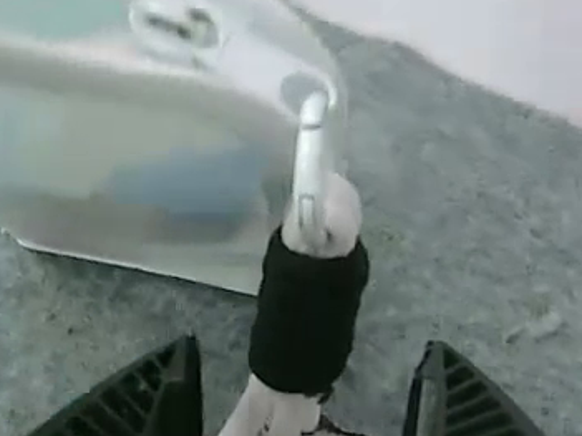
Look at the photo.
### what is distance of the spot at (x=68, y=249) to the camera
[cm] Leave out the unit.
29.0

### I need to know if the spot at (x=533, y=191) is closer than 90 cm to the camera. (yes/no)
yes

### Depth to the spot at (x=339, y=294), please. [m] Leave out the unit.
0.125

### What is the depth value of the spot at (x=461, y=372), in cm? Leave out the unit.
11.8

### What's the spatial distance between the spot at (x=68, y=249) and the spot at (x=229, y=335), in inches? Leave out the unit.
2.9

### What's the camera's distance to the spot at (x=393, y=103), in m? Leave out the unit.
0.416

